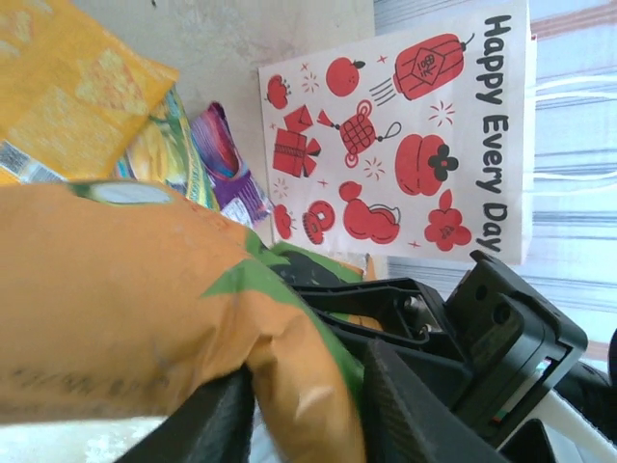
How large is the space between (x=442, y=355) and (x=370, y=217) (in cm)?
24.1

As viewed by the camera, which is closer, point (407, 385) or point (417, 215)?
point (407, 385)

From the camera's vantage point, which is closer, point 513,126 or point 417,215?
point 513,126

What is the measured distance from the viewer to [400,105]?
1.115ft

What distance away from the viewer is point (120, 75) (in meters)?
0.251

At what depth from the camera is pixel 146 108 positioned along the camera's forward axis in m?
0.262

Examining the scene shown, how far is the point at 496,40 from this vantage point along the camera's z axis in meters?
0.291

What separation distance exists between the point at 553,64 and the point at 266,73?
464 millimetres

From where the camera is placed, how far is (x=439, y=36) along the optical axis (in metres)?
0.314

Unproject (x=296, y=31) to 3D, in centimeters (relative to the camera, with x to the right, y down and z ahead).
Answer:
(-1.0, -25.4, 48.0)

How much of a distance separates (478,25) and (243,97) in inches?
9.30

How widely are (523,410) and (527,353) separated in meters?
0.022

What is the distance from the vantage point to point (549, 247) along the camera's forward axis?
2.074 feet

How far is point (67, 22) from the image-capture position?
232 mm

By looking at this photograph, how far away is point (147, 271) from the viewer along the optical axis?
0.267 ft

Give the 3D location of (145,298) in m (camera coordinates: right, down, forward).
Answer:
(-0.034, 0.015, 0.079)

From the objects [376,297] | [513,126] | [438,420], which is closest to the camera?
[438,420]

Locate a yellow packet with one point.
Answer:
[68, 96]
